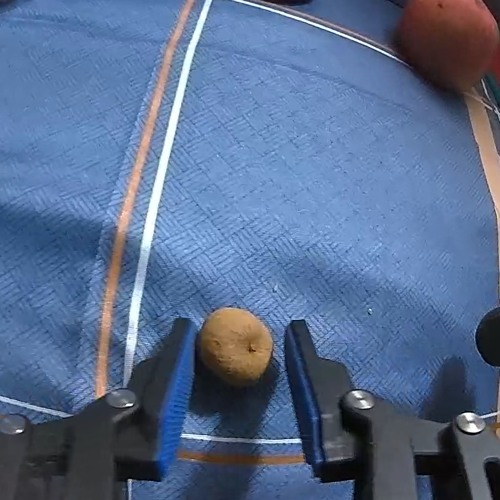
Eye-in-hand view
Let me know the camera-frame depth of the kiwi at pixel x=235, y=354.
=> I'd say 11.2 centimeters.
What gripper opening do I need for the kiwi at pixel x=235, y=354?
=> Something like 2.5 centimeters.
